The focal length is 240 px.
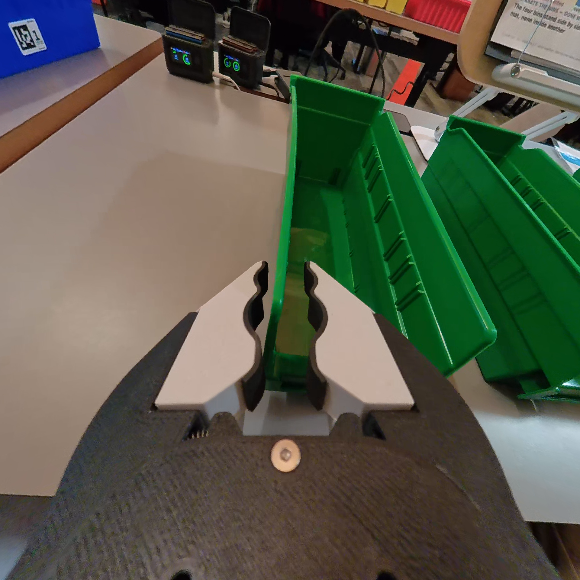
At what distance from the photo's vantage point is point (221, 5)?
1252 millimetres

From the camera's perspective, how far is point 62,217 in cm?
22.0

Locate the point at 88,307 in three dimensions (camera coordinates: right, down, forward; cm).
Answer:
(-15.0, 1.3, 18.1)

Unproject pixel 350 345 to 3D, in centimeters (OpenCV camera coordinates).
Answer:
(2.0, 1.8, 8.1)

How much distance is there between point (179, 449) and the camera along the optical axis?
0.167ft

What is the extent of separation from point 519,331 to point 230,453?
0.764ft

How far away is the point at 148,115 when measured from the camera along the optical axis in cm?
34.2

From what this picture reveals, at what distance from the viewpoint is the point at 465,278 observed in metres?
0.131

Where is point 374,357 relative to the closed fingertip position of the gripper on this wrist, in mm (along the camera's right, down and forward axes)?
(27, 36, -76)

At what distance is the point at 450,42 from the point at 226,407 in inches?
76.50

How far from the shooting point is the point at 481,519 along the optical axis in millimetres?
42

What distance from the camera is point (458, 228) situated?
0.846 feet

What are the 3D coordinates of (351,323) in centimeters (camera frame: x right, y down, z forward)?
(2.3, 1.3, 9.0)

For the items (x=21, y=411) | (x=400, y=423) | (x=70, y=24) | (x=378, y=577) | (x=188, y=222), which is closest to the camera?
(x=378, y=577)

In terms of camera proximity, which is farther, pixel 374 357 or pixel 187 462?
pixel 374 357

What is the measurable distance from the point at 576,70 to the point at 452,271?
17.12 inches

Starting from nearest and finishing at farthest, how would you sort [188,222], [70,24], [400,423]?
[400,423] → [188,222] → [70,24]

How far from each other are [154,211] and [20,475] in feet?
0.697

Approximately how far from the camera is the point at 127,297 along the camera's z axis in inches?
7.55

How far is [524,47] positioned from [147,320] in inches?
21.01

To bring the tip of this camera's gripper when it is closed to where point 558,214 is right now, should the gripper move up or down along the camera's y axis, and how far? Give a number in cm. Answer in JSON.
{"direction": "up", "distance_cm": 6.3}

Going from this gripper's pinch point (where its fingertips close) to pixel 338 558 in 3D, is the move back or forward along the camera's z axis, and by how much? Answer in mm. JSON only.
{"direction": "back", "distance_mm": 114}

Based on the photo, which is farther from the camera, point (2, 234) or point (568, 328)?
point (2, 234)

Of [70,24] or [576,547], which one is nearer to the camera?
[576,547]

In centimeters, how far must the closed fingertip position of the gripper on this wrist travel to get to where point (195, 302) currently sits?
9.5

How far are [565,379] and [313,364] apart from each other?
0.190 metres

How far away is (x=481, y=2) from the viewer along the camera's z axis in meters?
0.294
